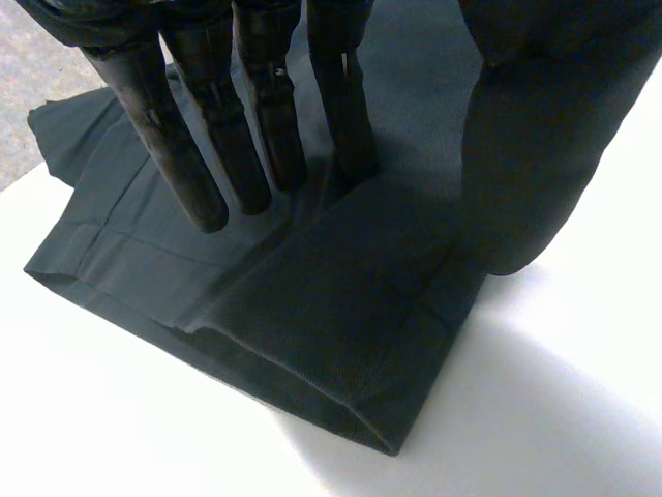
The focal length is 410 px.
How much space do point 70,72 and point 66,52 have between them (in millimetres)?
30

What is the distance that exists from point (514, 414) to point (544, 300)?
0.215ft

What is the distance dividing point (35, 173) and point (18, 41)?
0.634 ft

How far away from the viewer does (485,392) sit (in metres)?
0.20

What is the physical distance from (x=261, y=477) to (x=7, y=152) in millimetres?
691

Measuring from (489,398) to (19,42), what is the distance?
77.9 cm

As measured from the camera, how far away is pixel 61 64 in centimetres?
63.9

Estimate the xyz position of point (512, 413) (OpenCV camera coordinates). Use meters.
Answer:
(0.084, 0.076, 0.188)

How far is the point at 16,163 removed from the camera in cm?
64.2

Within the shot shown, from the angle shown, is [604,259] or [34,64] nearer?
[604,259]

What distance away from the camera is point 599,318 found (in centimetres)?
20.5

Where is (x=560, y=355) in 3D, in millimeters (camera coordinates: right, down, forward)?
(113, 51, 199)

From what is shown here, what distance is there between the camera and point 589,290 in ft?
0.71

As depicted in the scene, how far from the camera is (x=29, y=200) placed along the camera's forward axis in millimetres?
543

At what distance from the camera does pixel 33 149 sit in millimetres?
648

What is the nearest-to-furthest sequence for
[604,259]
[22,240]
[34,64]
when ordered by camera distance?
1. [604,259]
2. [22,240]
3. [34,64]

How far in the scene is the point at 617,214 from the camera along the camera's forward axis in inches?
9.37

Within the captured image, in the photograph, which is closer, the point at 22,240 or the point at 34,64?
the point at 22,240

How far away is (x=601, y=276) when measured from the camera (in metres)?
0.22

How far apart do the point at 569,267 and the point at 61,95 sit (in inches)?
29.81

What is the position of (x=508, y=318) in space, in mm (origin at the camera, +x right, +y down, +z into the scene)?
(95, 36, 218)

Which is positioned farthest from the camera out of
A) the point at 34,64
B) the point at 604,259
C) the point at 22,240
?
the point at 34,64
